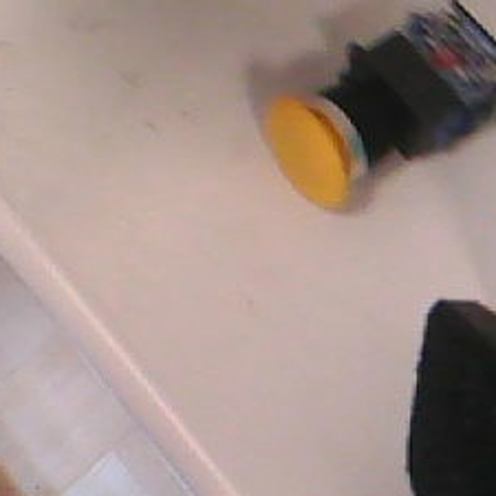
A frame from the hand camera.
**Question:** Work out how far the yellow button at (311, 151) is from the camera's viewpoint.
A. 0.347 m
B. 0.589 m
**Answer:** A

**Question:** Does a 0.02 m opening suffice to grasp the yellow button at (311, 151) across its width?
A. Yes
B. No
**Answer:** B

